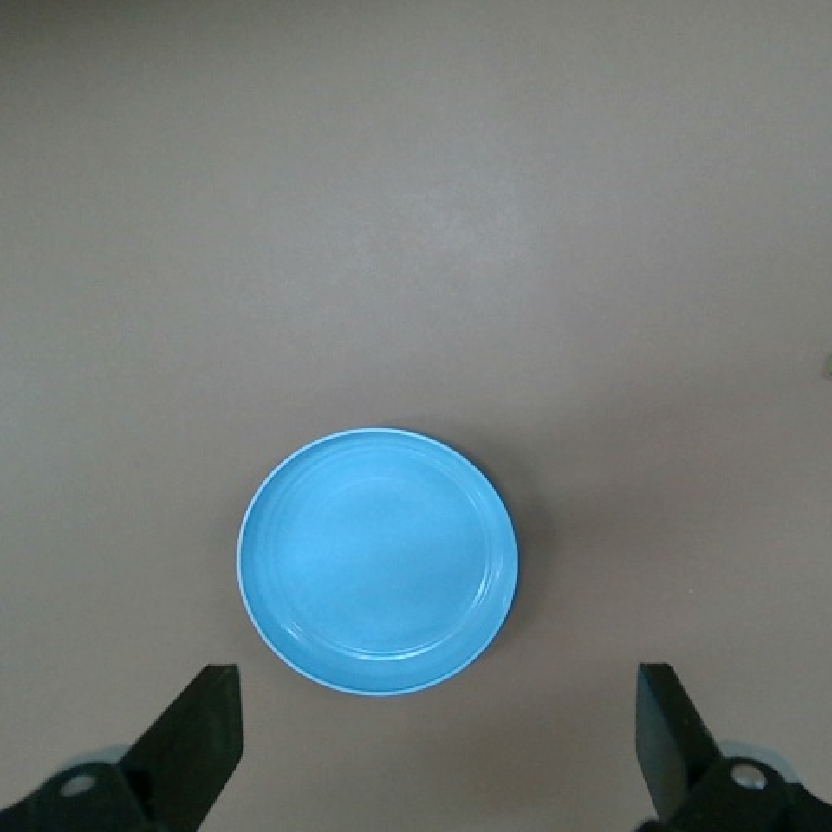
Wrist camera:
To be level with the blue plate seen at column 380, row 546, the gripper must still advance 32.3 centimeters.
The lateral correction needed for the blue plate seen at column 380, row 546 is to the left.
